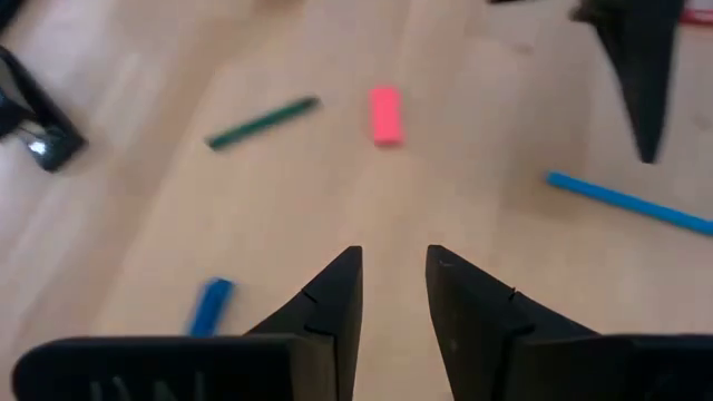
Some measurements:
Q1. Is the pink eraser at (x=386, y=115) small enough across to fit a 0.01 m opening? (Y/N)
A1. N

Q2. Looking at this photo, what's the depth of the pink eraser at (x=386, y=115)? Round it. Tell me briefly.
A2. 0.26 m, roughly.

